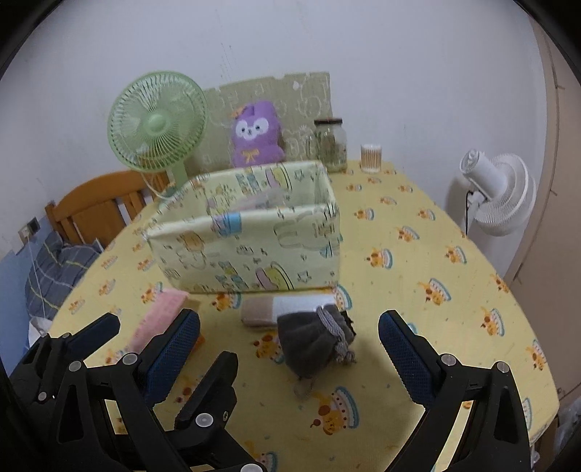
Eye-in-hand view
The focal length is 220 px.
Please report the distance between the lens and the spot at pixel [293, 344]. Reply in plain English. The depth of the spot at pixel [293, 344] is 15.8cm.
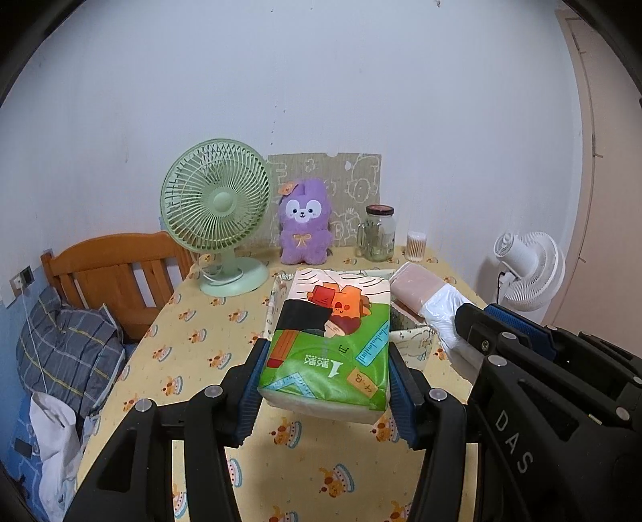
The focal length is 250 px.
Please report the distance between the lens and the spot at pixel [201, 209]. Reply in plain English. The depth of the spot at pixel [201, 209] is 37.6cm.
